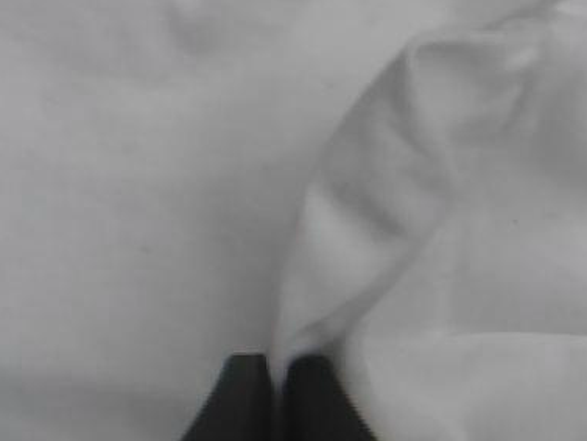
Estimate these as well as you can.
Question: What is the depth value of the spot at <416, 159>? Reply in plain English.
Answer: It's 15.9 cm away.

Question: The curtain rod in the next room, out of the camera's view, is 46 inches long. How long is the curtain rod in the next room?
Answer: The curtain rod in the next room is 46 inches long.

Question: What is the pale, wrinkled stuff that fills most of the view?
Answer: White or light grey fabric

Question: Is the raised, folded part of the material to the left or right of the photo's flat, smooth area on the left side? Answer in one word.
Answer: Right

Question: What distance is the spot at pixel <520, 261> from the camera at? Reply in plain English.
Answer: About 16.1 cm from the camera.

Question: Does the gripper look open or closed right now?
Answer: Closed, or nearly closed

